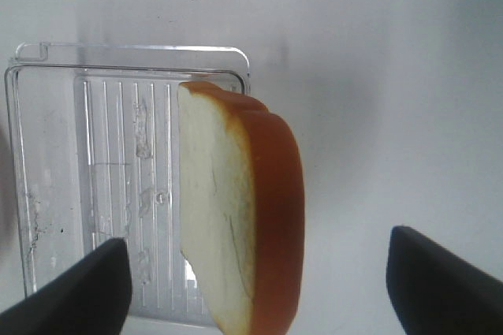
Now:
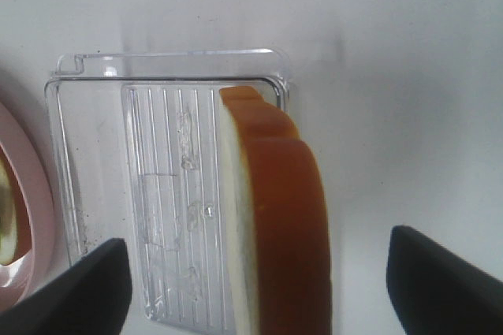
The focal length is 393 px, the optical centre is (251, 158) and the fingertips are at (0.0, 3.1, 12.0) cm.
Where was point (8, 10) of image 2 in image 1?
out of view
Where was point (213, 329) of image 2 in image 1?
[160, 311]
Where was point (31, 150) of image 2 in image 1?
out of view
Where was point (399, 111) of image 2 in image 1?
[331, 108]
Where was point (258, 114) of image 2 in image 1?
[234, 97]
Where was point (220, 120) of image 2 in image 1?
[181, 109]
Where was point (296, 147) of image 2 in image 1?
[275, 116]
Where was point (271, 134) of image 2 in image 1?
[254, 109]
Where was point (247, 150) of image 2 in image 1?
[239, 119]
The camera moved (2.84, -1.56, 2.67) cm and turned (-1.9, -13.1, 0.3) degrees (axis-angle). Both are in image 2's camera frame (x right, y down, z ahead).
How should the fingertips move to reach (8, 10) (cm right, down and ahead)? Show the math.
Same point in image 1: out of view, so can't triangulate
Depth by eye: about 27.7 cm
Right of the camera: about -16.9 cm
Down from the camera: about -10.3 cm
From the fingertips = (right, down, depth) - fingertips = (-16.9, -10.3, 27.7) - (0.0, 3.1, 12.0) = (-16.9, -13.4, 15.7) cm
Would closing now pinch that exact spot? no
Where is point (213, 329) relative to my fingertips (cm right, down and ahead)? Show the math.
Same point in image 1: (160, 311)
Lens distortion: small
Corrected for the turn = (160, 311) rotated by (1.9, 13.1, -0.3) degrees = (253, 293)
Disparity in x = 253 - 213 = 40 px
Pixels from centre = 253 - 251 = 2 px
Depth = (focal length * move right - pixels from centre * move ahead) / disparity = (393 * 2.84 - 2 * 2.67) / 40 = (1116.12 - 5.34) / 40 = 1110.78 / 40 = 27.8 cm
Right of the camera = (x - centre x) * depth / focal length = (213 - 251) * 27.8 / 393 = -2.7 cm
Down from the camera = (y - centre y) * depth / focal length = (329 - 158) * 27.8 / 393 = 12.1 cm
From the fingertips = (right, down, depth) - fingertips = (-2.7, 12.1, 27.8) - (0.0, 3.1, 12.0) = (-2.7, 9.0, 15.8) cm
Would closing now pinch that exact spot? no
